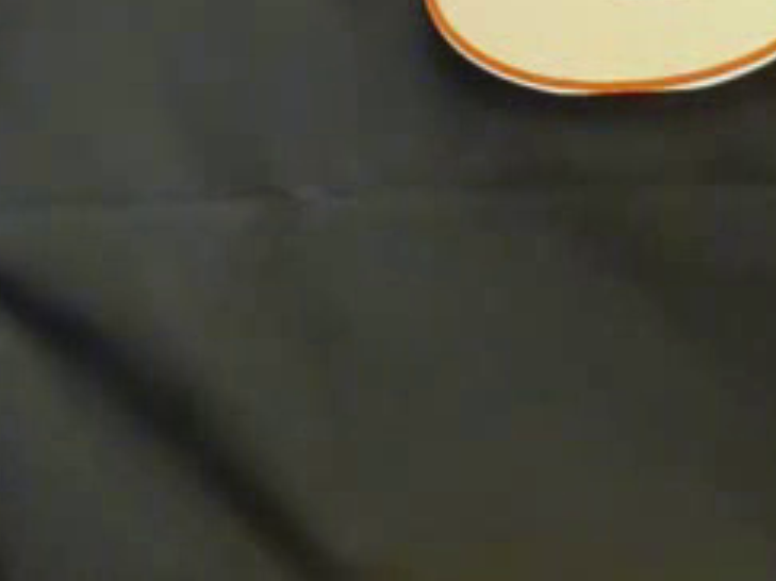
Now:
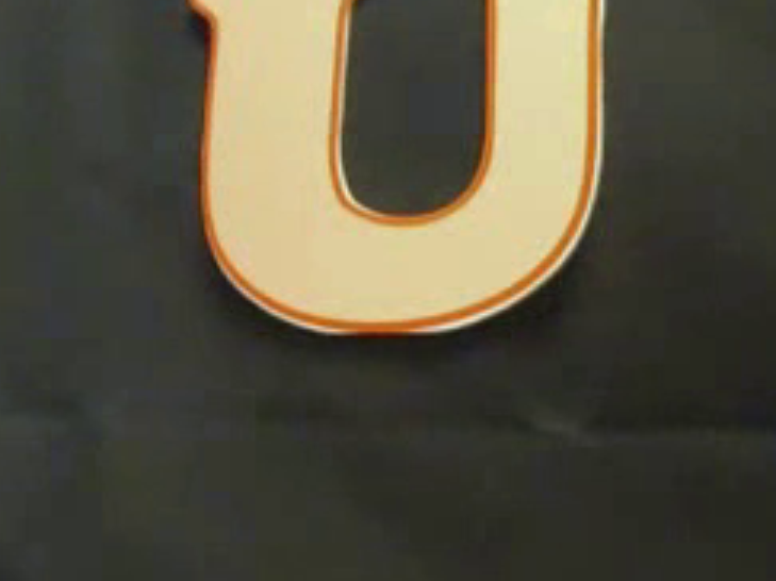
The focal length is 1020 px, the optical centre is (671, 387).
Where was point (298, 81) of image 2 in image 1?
out of view
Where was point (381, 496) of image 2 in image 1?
[629, 265]
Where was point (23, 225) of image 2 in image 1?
[218, 8]
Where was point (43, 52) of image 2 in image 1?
out of view
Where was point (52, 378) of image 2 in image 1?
[255, 162]
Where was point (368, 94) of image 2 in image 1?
out of view
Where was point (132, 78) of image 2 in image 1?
out of view
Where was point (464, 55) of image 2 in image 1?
out of view
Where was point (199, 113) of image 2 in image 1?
out of view
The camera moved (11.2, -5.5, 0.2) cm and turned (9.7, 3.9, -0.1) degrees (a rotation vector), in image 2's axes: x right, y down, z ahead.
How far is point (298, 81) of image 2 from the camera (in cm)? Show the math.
Same point in image 1: out of view, so can't triangulate
Depth ≈ 60.4 cm
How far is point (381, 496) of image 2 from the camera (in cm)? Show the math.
Same point in image 1: (629, 265)
Lens distortion: too large to triangulate
Depth ≈ 60.5 cm
